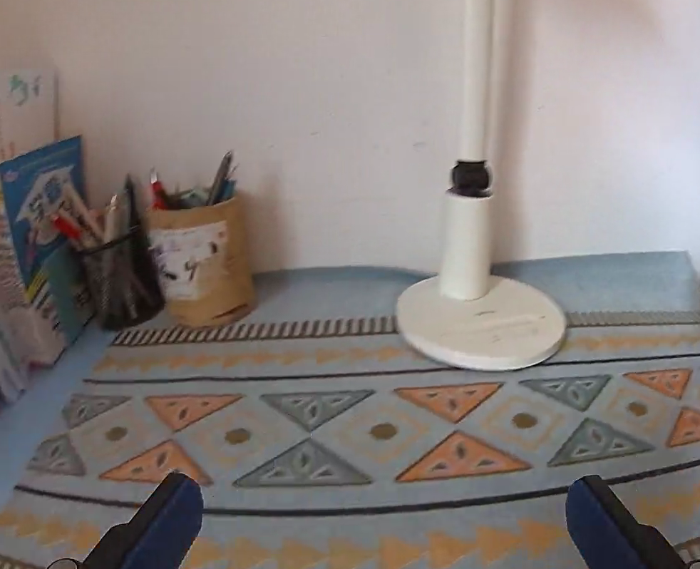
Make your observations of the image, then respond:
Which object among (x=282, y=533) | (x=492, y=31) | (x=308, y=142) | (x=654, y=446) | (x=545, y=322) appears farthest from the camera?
(x=308, y=142)

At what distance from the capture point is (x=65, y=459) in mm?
257

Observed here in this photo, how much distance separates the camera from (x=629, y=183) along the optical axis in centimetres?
43.4

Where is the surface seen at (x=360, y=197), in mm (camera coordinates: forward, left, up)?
(458, -10, 92)

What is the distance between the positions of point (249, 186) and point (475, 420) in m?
0.325

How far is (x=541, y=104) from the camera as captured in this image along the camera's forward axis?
407mm

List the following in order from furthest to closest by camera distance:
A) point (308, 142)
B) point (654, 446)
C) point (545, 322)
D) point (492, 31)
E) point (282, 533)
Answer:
point (308, 142) → point (545, 322) → point (492, 31) → point (654, 446) → point (282, 533)

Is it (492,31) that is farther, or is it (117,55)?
(117,55)

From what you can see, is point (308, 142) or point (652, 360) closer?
point (652, 360)

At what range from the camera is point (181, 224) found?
1.212 feet

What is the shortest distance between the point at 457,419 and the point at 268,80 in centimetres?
36.0

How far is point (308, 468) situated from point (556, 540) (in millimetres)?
155

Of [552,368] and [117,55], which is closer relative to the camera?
[552,368]

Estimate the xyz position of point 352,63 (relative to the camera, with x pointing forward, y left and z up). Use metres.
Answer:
(0.399, 0.001, 0.222)

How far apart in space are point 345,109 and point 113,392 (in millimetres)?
341

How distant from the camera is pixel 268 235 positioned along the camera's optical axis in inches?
18.72

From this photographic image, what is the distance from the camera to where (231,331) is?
40.8 cm

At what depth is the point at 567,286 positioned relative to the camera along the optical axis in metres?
0.461

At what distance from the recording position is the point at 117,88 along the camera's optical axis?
0.402 m

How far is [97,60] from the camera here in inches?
15.22

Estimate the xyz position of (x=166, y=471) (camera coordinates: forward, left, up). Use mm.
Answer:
(251, 123, -118)

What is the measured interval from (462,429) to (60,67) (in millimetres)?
559

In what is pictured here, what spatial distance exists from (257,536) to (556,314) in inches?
12.55
